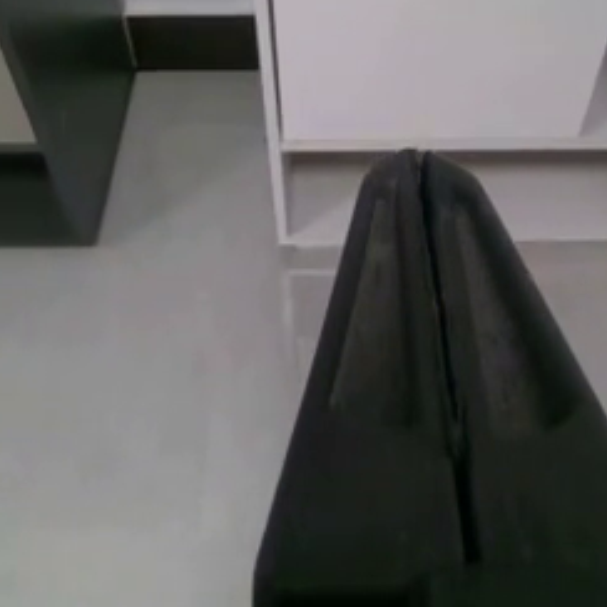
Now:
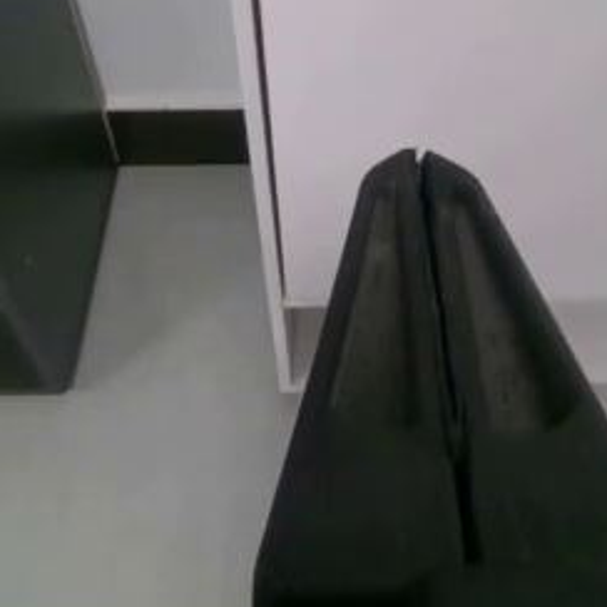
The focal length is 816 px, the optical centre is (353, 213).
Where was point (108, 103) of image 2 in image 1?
[128, 9]
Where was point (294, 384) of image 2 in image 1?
[290, 236]
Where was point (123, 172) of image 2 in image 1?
[139, 78]
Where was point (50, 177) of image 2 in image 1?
[82, 55]
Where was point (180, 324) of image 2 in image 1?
[192, 195]
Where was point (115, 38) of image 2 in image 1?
out of view
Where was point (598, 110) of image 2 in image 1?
out of view
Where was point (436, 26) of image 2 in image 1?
out of view
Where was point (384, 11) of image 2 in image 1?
out of view
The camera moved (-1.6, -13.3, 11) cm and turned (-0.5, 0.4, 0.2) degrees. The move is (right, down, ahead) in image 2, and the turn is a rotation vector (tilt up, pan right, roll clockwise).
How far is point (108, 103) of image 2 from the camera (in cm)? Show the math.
In image 1: (128, 9)
Lens distortion: small
With the camera's turn undone = (128, 9) rotated by (0.5, -0.4, -0.2) degrees = (121, 2)
Disparity in y = 2 - 103 = -101 px
Pixels from centre = 2 - 213 = -211 px
Depth = (focal length × move down - pixels from centre × move ahead) / disparity = (816 × (-13.3) - (-211) × 11) / (-101) = (-10852.8 - (-2321)) / (-101) = -8531.8 / (-101) = 84.5 cm
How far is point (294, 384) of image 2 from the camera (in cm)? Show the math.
In image 1: (290, 236)
Lens distortion: small
With the camera's turn undone = (290, 236) rotated by (0.5, -0.4, -0.2) degrees = (284, 229)
Disparity in y = 229 - 384 = -155 px
Pixels from centre = 229 - 213 = 16 px
Depth = (focal length × move down - pixels from centre × move ahead) / disparity = (816 × (-13.3) - 16 × 11) / (-155) = (-10852.8 - 176) / (-155) = -11028.8 / (-155) = 71.2 cm
